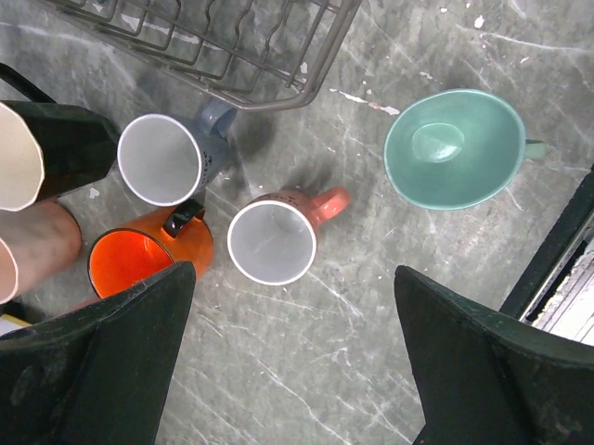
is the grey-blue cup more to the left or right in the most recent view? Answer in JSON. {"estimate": "left"}
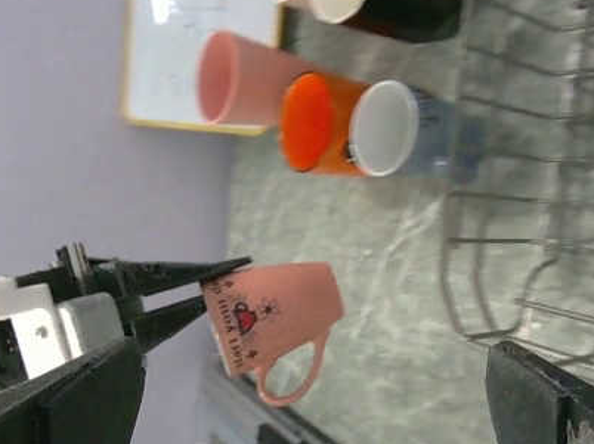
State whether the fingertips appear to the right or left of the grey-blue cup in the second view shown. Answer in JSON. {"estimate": "left"}
